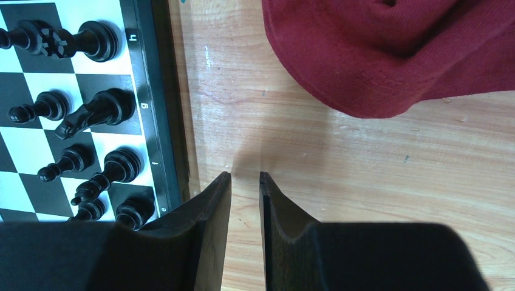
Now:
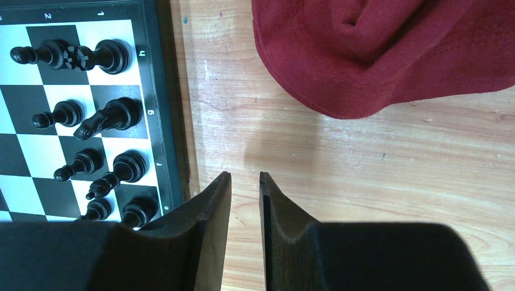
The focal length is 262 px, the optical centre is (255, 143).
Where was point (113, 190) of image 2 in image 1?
[105, 191]
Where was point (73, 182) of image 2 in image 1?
[63, 179]
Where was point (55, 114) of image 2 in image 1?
[36, 107]
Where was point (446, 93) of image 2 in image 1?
[488, 89]
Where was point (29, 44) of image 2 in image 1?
[4, 25]
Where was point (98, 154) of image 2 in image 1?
[88, 151]
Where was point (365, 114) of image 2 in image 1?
[394, 114]
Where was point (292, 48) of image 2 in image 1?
[309, 34]
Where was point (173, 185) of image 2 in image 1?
[171, 184]
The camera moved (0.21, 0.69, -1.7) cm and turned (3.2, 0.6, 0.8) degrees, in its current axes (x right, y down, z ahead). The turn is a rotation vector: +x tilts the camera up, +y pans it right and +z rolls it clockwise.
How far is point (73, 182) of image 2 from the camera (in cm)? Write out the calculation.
Match in image 1: (63, 179)
Lens distortion: small
Without the rotation = (63, 179) rotated by (-3.2, -0.6, -0.8) degrees = (57, 197)
Parallax in x = 57 - 73 = -16 px
Pixels from centre = 57 - 255 = -198 px
Depth = (focal length * move right - pixels from centre * move ahead) / parallax = (262 * 0.21 - (-198) * (-1.7)) / (-16) = (55.02 - 336.6) / (-16) = -281.58 / (-16) = 17.6 cm
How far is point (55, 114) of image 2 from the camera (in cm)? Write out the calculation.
Match in image 1: (36, 107)
Lens distortion: small
Without the rotation = (36, 107) rotated by (-3.2, -0.6, -0.8) degrees = (32, 125)
Parallax in x = 32 - 55 = -23 px
Pixels from centre = 32 - 255 = -223 px
Depth = (focal length * move right - pixels from centre * move ahead) / parallax = (262 * 0.21 - (-223) * (-1.7)) / (-23) = (55.02 - 379.1) / (-23) = -324.08 / (-23) = 14.1 cm
